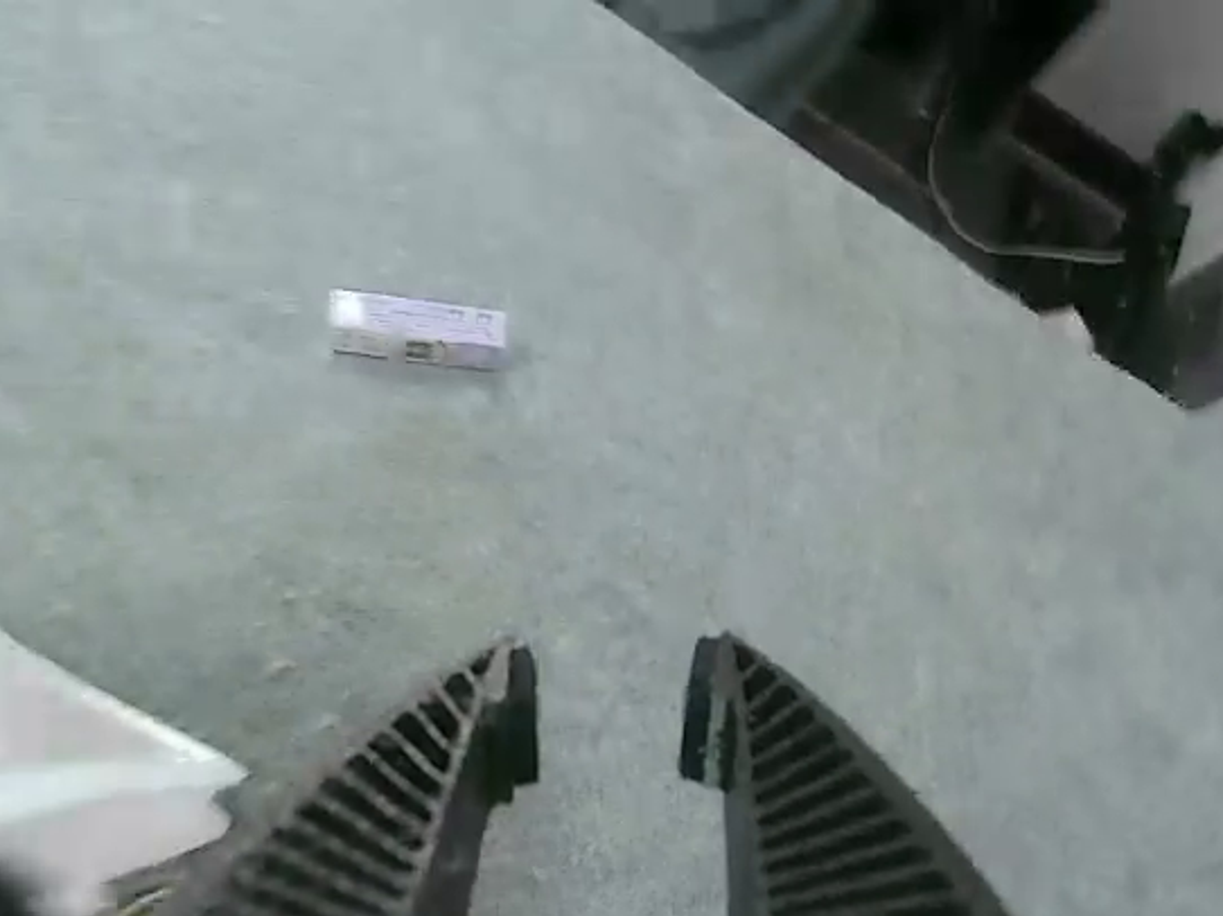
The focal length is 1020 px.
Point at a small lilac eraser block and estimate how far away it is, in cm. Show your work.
Location: (416, 332)
Endpoints: (328, 320), (506, 340)
Size in the image = √((506 − 328)² + (340 − 320)²) = 179 px
Real size ≈ 6.2 cm
Distance = focal length × real size ÷ size in the image = 1020 × 6.2 ÷ 179 = 35.3 cm
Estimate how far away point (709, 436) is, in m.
0.386
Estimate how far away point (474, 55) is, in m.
0.428
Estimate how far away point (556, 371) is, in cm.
37.8
